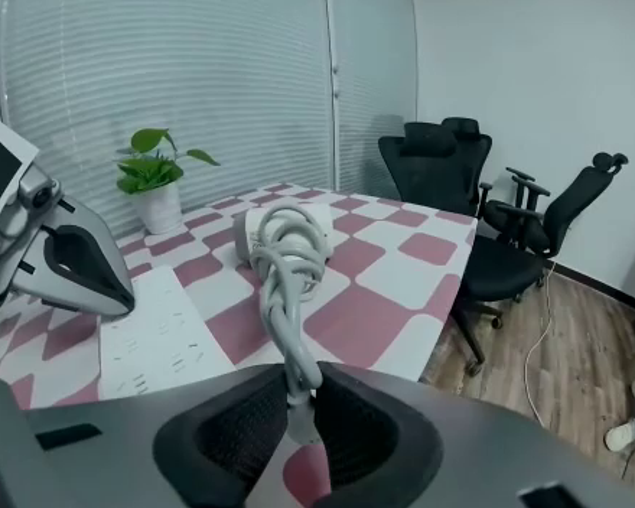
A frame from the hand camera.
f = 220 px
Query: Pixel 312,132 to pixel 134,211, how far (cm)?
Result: 70
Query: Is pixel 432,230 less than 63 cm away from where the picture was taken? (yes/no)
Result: Yes.
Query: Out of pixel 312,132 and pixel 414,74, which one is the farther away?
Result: pixel 414,74
